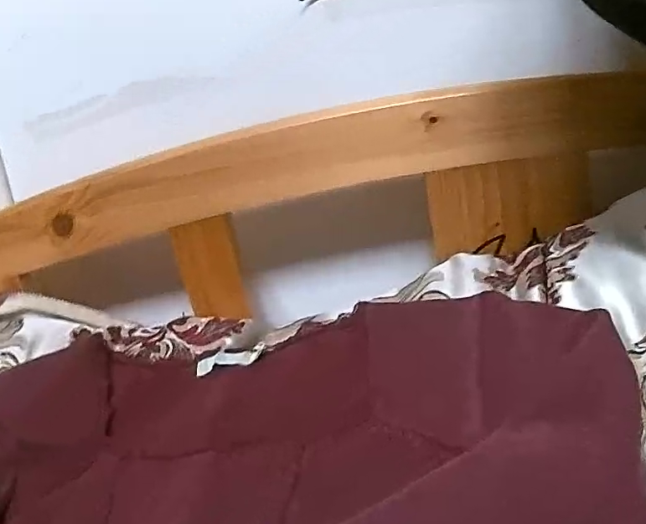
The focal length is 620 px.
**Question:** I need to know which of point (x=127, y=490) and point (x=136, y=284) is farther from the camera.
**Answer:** point (x=136, y=284)

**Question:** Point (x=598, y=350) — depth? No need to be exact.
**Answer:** roughly 25 centimeters

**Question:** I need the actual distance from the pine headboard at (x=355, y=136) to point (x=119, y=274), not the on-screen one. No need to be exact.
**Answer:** roughly 21 centimeters

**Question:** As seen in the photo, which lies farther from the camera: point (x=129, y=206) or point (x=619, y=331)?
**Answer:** point (x=129, y=206)

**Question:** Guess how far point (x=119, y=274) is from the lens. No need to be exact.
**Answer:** roughly 48 centimeters

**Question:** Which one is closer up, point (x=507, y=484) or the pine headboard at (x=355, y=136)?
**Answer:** point (x=507, y=484)

